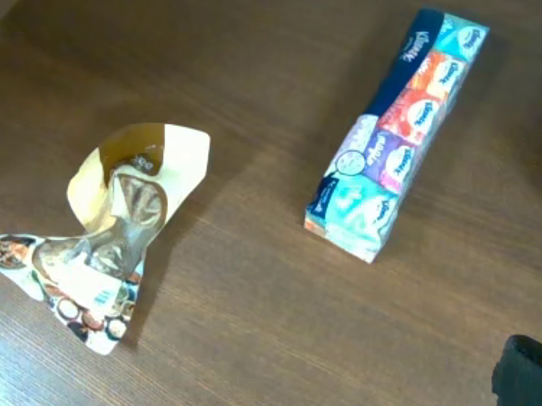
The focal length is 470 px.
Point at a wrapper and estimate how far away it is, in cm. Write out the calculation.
Position in the image: (78, 272)
Edges: (41, 301), (188, 128)
Size in the image = sqrt((188 - 41)^2 + (301 - 128)^2) = 227 px
Physical size ≈ 20.1 cm
Depth = focal length * physical size / size in the image = 470 * 20.1 / 227 = 41.6 cm
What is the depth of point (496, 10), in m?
0.55
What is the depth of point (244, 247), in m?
0.45
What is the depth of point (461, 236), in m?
0.45
